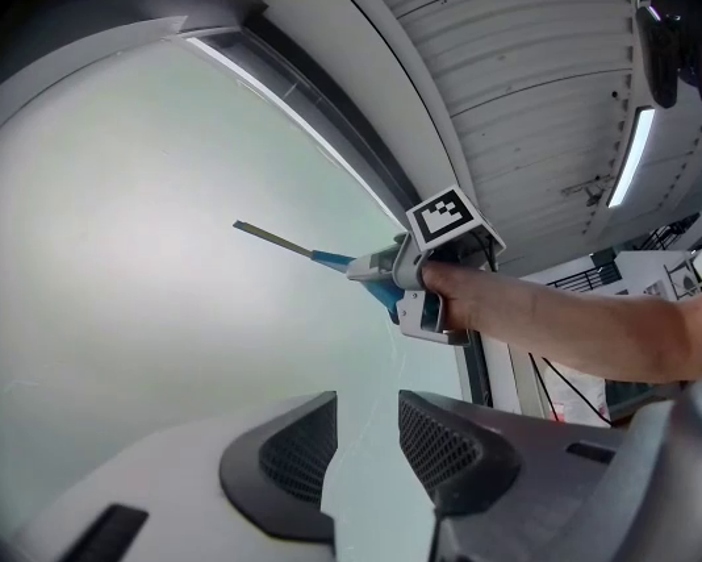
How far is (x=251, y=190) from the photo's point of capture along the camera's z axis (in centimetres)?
29.4

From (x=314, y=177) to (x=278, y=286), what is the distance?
0.314 metres

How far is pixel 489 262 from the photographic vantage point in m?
0.188

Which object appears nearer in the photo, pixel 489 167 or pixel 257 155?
pixel 257 155

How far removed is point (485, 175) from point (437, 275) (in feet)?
6.340

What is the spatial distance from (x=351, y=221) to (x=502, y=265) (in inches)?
136.90

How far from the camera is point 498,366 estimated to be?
1526 millimetres

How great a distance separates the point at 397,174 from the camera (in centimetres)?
118.3

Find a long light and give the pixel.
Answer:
(631, 158)

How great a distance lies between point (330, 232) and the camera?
1.410 ft

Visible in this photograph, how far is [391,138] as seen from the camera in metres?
1.013

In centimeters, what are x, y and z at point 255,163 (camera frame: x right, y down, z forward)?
(-17.1, -21.0, 31.6)

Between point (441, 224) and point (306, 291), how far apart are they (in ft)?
0.730

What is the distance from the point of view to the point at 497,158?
1286 millimetres

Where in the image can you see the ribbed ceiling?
[514,55]

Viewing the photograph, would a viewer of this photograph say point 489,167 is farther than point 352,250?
Yes

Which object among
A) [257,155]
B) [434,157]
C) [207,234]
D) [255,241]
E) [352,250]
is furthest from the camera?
[434,157]

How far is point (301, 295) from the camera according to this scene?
307mm

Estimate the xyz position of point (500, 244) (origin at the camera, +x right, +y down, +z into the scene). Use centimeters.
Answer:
(15.9, -4.2, 17.9)
